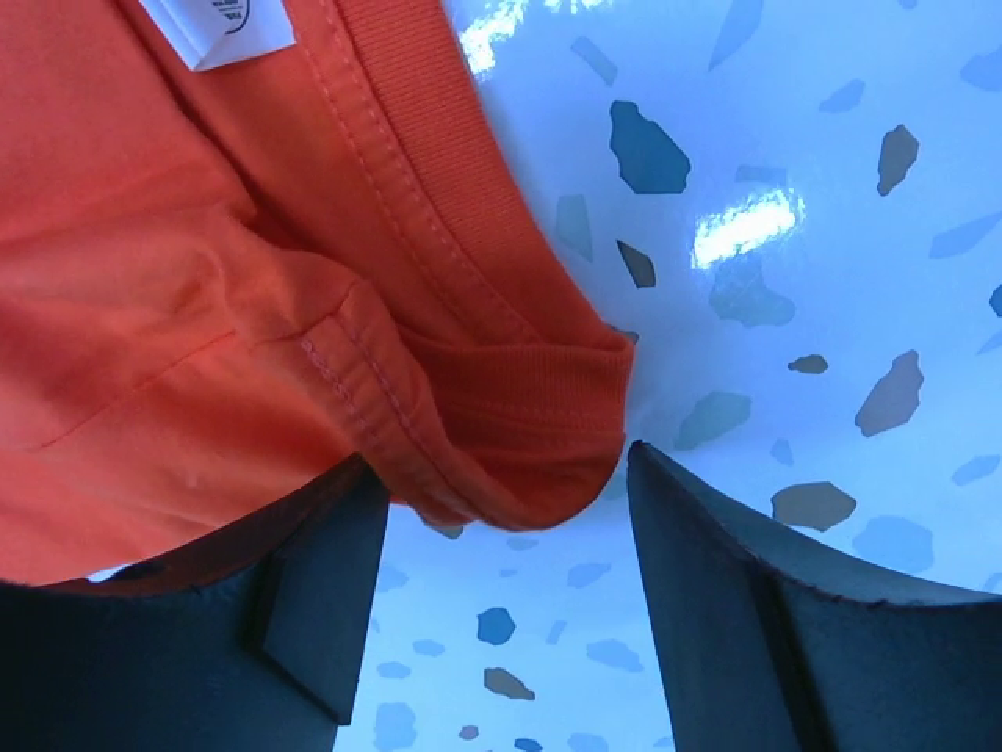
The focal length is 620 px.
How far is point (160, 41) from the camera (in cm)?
11.4
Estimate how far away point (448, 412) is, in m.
0.138
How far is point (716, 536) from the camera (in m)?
0.088
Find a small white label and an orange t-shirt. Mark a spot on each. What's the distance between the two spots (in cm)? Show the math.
Small white label: at (213, 32), depth: about 10.9 cm
Orange t-shirt: at (279, 267), depth: about 11.3 cm
Difference across the image: about 4.2 cm
Depth difference = 11.3 - 10.9 = 0.4 cm
Straight-line distance = sqrt(difference across the image^2 + depth difference^2) = sqrt(4.2^2 + 0.4^2) = 4.2 cm
